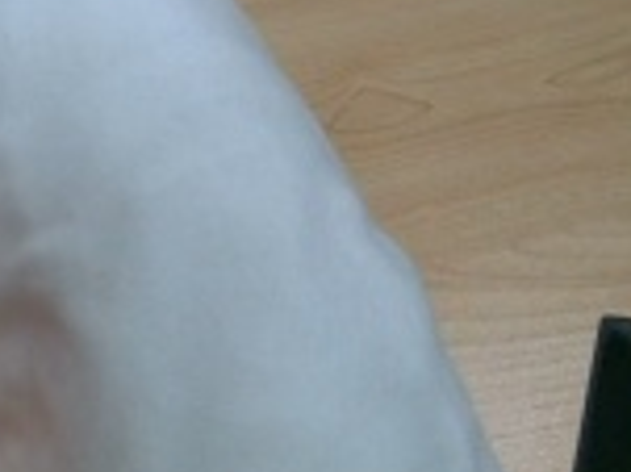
Prompt: Can you tell me which is farther away, point (323, 344) or point (394, 177)?
Options: point (394, 177) | point (323, 344)
Response: point (394, 177)

Prompt: Guess how far the white cloth @ (173, 365) is from the lens.
Options: 7.5 in | 12.3 in | 4.6 in
Response: 4.6 in

Prompt: Which is closer to the camera if you compare point (165, 39) and point (194, 327)?
Options: point (165, 39) | point (194, 327)
Response: point (194, 327)

Prompt: I'd like to know the distance between the white cloth @ (173, 365) and point (394, 177).
Options: 5.8 in | 9.4 in
Response: 5.8 in

